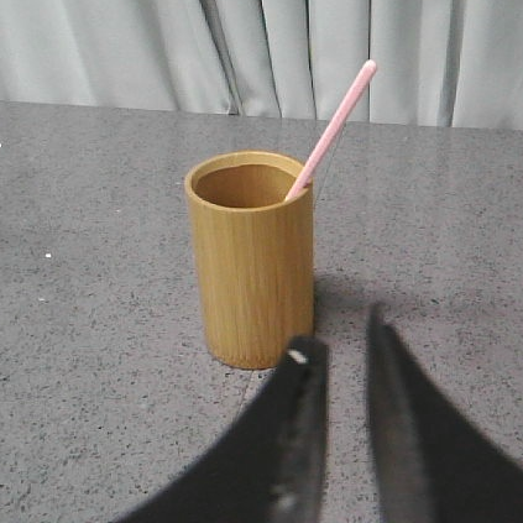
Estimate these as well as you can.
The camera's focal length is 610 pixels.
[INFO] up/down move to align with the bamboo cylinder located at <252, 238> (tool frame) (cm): 7.2 down
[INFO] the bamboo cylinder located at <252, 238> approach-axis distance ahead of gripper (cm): 23.8
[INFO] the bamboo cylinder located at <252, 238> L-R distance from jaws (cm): 5.2 left
